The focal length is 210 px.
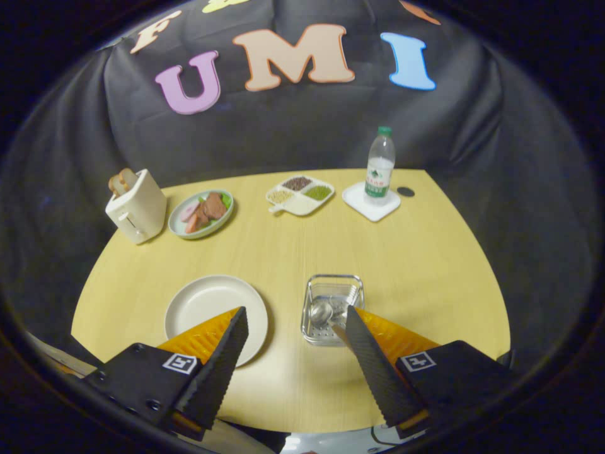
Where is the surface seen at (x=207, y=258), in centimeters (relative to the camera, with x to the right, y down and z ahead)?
(-22.3, 8.4, 44.2)

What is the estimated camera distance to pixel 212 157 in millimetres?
754

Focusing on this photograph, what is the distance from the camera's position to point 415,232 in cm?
43.4

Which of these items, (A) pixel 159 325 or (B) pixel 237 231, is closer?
(A) pixel 159 325

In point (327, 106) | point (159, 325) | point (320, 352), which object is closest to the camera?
point (320, 352)

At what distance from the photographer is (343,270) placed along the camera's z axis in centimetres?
38.5

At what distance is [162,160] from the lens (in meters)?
0.748

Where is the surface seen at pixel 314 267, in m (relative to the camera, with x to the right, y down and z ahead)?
(0.024, 0.090, 0.399)

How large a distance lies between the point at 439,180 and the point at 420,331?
2.187 ft

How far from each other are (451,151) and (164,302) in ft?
3.373

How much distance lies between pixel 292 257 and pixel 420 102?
27.61 inches

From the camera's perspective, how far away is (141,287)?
0.382m

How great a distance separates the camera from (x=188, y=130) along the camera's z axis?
64.7cm

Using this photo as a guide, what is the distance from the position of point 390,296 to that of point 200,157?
867mm

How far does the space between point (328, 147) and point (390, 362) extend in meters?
0.756

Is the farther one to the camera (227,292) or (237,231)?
(237,231)

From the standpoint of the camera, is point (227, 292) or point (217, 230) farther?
point (217, 230)

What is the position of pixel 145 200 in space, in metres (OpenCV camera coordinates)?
(-0.458, -0.094, 0.475)

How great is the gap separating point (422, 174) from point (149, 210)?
2.919 ft

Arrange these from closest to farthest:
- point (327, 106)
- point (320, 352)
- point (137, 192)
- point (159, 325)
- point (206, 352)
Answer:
1. point (206, 352)
2. point (320, 352)
3. point (159, 325)
4. point (137, 192)
5. point (327, 106)

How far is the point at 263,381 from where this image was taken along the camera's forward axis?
0.232 metres

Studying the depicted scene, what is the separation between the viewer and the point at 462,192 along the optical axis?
25.71 inches

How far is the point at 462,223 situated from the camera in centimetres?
43.4
